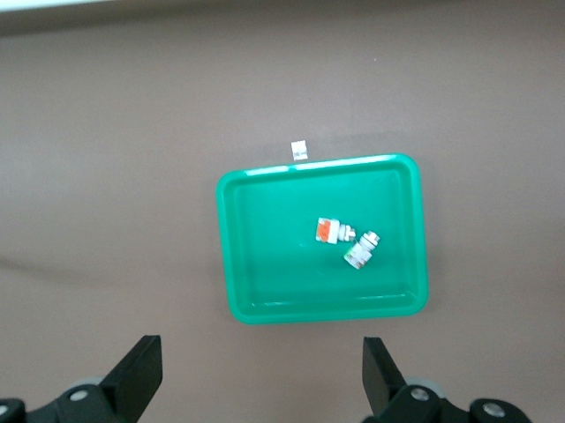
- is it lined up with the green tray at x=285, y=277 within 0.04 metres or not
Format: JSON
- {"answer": false}
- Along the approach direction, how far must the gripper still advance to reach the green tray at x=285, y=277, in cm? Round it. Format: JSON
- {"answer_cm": 43}
